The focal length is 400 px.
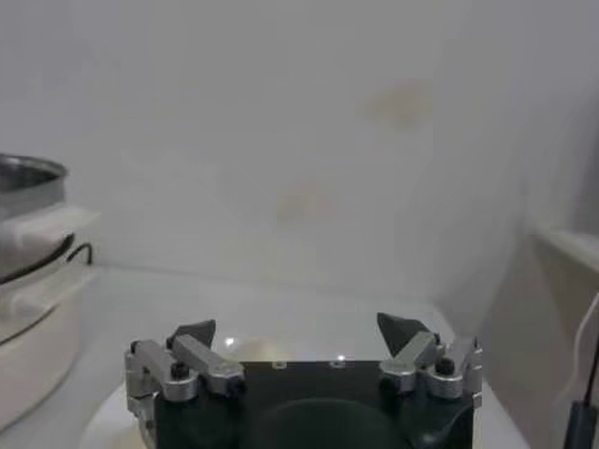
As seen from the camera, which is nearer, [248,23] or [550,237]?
[248,23]

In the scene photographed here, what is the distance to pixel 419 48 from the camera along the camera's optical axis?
1.991 ft

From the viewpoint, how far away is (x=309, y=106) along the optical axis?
0.63 meters

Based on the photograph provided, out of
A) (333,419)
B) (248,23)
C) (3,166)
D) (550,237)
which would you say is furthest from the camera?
(550,237)

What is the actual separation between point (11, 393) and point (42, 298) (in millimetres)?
94

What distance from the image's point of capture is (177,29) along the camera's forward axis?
23.69 inches

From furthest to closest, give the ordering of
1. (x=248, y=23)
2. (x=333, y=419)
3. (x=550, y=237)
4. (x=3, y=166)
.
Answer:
(x=550, y=237), (x=248, y=23), (x=3, y=166), (x=333, y=419)

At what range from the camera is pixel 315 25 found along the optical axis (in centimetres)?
60.0

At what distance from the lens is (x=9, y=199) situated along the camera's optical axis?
0.33m

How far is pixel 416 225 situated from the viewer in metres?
0.67

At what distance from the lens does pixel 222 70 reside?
615mm

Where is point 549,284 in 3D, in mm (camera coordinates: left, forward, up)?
(-415, 682, -101)

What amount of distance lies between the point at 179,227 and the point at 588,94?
2.190 feet

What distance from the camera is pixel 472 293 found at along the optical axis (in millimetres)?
695

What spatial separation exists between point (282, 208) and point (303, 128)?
0.430 ft

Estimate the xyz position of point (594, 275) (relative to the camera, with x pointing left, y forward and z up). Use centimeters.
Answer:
(-48.5, 67.7, -8.3)

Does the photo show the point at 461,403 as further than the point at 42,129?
No

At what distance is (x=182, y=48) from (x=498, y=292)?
0.65 meters

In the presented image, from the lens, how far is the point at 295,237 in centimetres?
67.6

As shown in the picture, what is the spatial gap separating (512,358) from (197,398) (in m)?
0.73

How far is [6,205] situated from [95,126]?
358 millimetres

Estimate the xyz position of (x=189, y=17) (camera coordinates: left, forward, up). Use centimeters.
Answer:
(16.5, 59.8, 31.0)
